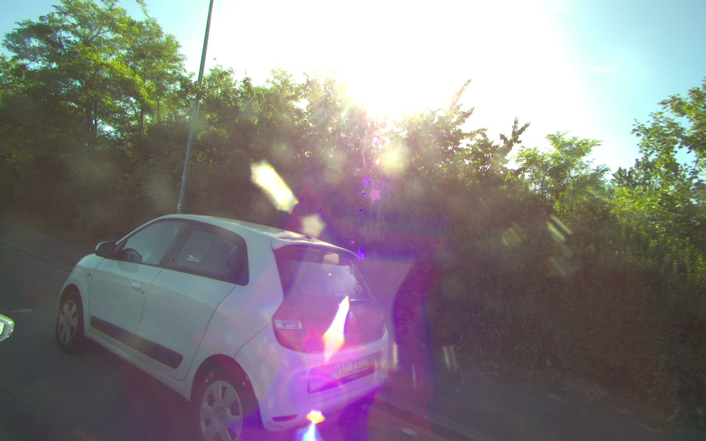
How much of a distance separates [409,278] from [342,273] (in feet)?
9.68

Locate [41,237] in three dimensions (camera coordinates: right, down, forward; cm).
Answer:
(-1074, 25, 1244)

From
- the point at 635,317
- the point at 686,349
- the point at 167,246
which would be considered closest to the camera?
the point at 167,246

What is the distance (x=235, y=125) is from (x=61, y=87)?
11.0 meters

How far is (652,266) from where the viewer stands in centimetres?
443

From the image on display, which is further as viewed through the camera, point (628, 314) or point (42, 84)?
point (42, 84)

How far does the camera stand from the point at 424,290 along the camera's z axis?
573 cm

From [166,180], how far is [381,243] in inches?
341

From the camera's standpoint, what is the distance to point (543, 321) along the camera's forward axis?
15.7 ft

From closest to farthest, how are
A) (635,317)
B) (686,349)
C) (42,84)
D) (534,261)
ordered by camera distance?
1. (686,349)
2. (635,317)
3. (534,261)
4. (42,84)

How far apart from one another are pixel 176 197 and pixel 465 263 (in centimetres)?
961

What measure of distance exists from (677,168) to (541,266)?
2.66 metres

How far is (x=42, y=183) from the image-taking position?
604 inches

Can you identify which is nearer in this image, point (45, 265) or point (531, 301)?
point (531, 301)

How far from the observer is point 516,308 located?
4.92 metres

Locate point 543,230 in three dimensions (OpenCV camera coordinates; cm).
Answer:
(326, 1, 625)

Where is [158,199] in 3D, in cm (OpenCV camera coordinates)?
(-613, -93, 1135)

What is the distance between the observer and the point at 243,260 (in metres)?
2.65

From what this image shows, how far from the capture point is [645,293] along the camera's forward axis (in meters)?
4.30

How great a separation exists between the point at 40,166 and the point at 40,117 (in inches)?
126

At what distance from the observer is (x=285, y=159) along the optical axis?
9948 millimetres

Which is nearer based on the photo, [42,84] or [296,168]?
[296,168]

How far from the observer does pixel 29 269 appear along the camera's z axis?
25.2ft
